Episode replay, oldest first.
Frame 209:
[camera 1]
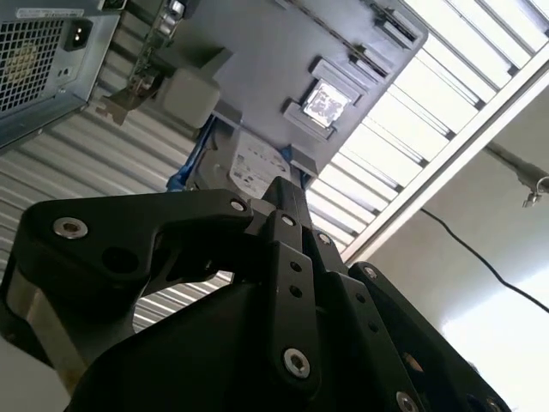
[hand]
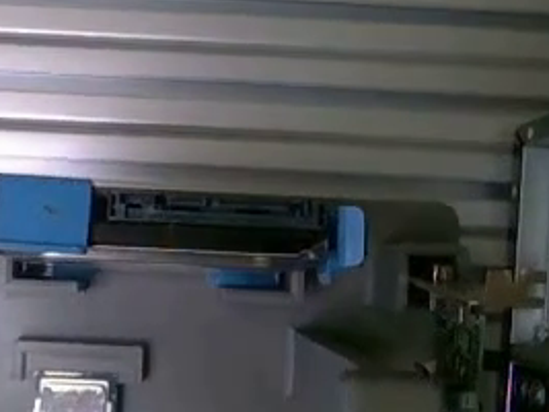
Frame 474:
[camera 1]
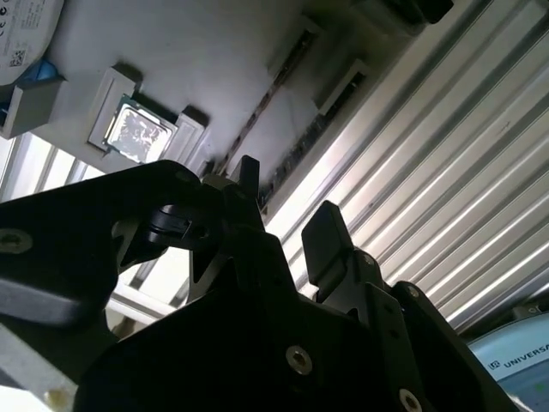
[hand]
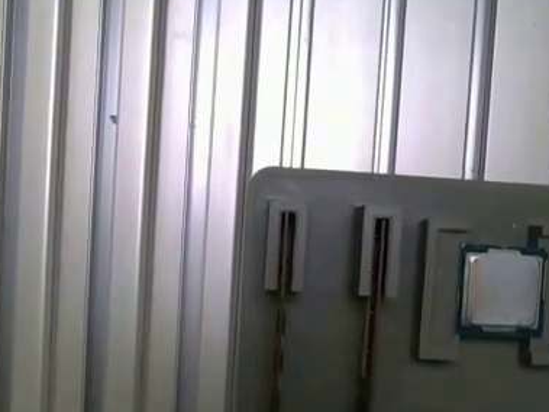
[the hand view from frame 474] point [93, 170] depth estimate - 24.6 centimetres
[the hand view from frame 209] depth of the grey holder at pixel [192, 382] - 36.3 centimetres
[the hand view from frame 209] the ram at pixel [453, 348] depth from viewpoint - 32.6 centimetres
